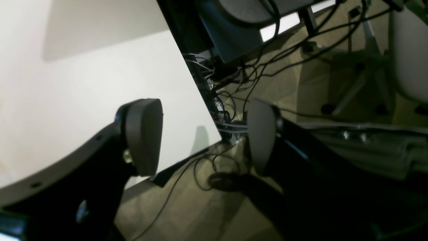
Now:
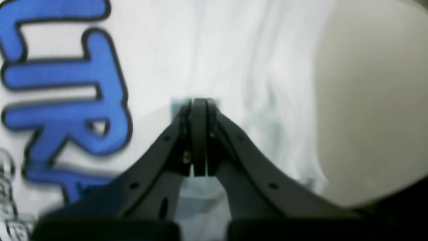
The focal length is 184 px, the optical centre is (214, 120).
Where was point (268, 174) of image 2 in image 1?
on the gripper
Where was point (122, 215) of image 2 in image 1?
on the gripper
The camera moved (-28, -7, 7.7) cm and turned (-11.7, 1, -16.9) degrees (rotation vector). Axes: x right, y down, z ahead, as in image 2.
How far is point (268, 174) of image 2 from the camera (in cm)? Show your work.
Same point in image 1: it moves with the camera, so can't triangulate
Depth: about 6.4 cm
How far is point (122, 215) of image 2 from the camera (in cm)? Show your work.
Same point in image 1: it moves with the camera, so can't triangulate
Depth: about 4.7 cm
